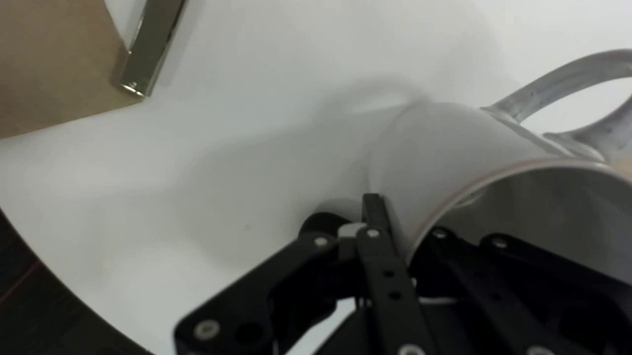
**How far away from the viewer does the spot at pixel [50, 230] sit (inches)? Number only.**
9.8

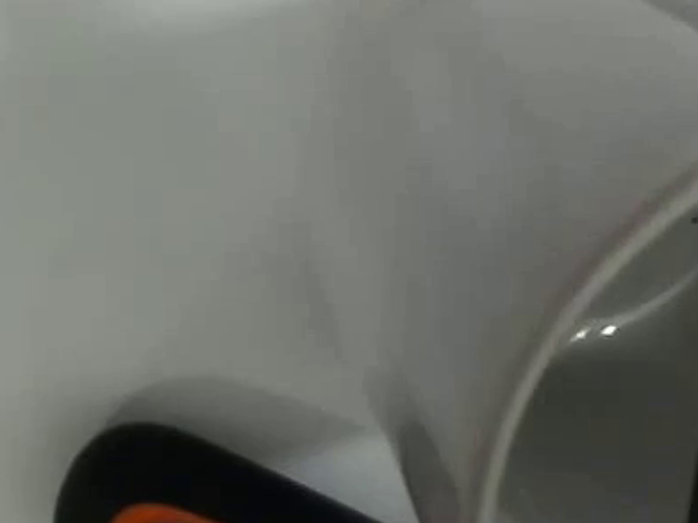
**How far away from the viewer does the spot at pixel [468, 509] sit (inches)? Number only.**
5.5

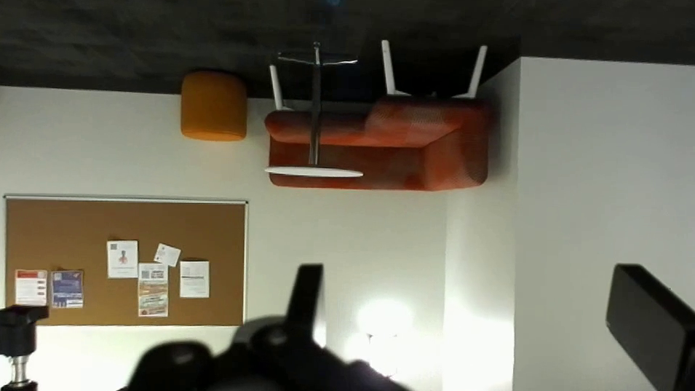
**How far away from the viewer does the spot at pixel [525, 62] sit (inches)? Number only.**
140.5

